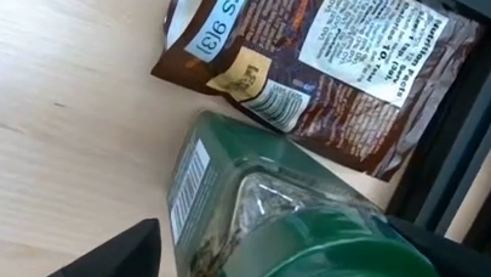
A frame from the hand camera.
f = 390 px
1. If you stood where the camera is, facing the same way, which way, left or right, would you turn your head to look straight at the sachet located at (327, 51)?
right
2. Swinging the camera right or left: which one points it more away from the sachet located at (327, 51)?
left
